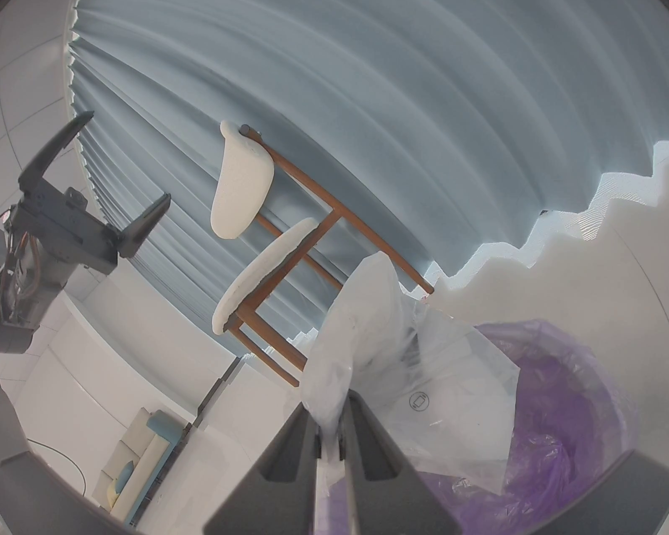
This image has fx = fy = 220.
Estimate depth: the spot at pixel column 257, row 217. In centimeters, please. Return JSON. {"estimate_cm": 80.3}
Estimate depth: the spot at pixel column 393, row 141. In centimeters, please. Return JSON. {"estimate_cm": 50.1}
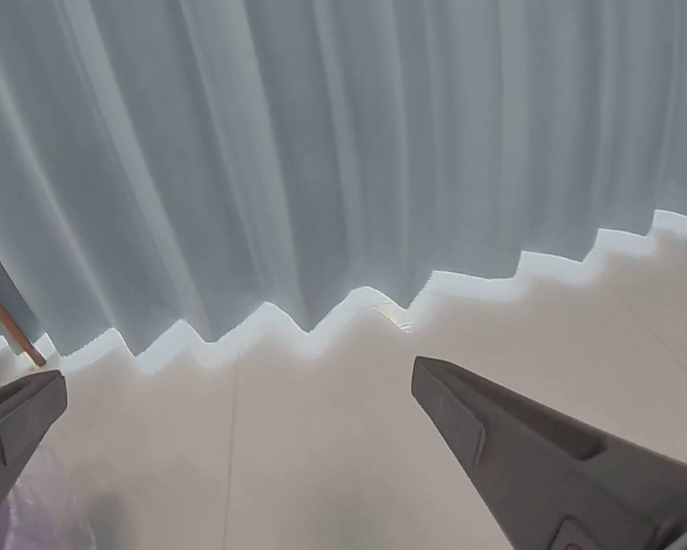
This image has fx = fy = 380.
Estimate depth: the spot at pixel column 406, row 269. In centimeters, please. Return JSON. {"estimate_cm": 72.4}
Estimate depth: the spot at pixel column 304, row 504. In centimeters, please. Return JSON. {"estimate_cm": 53.1}
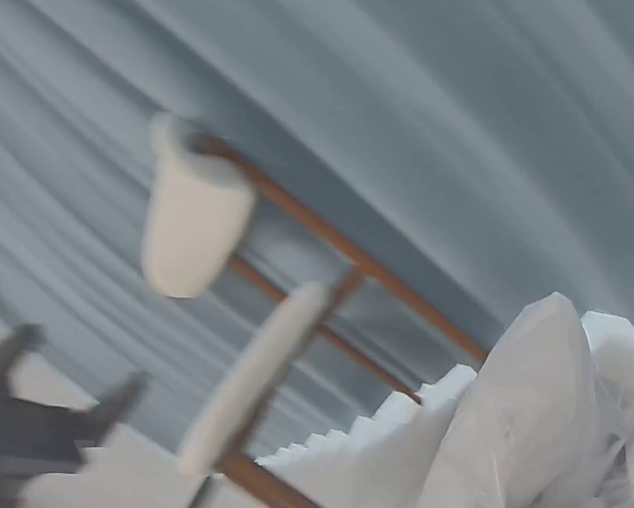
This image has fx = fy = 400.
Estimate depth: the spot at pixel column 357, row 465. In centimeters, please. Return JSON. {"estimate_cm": 106.8}
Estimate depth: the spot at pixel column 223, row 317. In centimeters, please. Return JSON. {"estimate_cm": 113.0}
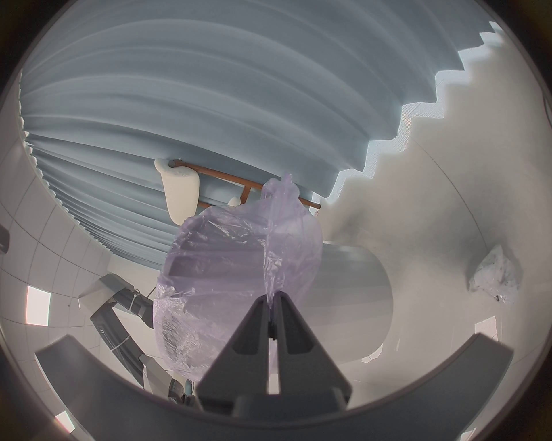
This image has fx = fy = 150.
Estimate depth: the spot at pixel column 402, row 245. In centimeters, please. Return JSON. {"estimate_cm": 34.0}
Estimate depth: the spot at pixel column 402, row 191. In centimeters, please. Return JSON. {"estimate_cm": 37.4}
